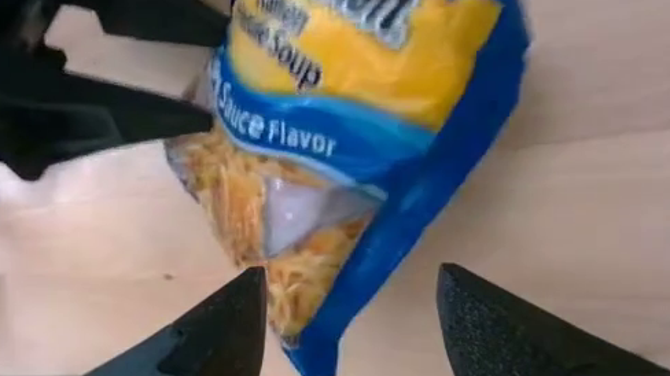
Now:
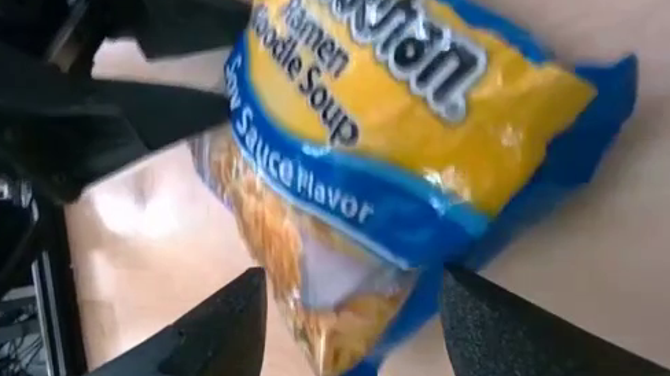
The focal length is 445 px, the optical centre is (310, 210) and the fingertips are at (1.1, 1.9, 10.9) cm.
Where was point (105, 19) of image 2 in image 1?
out of view
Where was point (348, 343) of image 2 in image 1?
[307, 286]
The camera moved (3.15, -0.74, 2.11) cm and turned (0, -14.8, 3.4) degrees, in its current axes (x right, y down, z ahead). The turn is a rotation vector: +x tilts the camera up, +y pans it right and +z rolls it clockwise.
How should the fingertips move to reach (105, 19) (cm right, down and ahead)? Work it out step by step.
Same point in image 1: out of view, so can't triangulate
Depth by eye ~ 21.0 cm
Right of the camera ~ -9.8 cm
Down from the camera ~ -9.1 cm
Offset = (right, down, depth) - fingertips = (-9.8, -9.1, 21.0) - (1.1, 1.9, 10.9) = (-10.9, -11.0, 10.1) cm
Between the fingers? no
